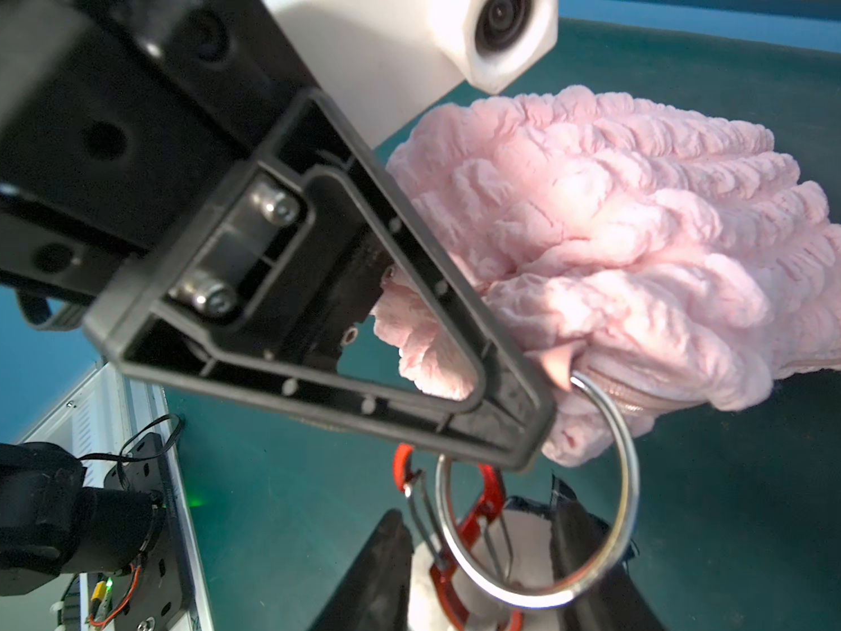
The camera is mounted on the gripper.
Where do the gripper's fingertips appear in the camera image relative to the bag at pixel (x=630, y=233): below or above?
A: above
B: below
B
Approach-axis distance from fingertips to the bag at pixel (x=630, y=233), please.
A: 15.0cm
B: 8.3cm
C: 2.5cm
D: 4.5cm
D
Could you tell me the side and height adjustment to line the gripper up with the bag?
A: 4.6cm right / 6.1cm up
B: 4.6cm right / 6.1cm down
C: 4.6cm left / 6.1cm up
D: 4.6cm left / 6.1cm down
A
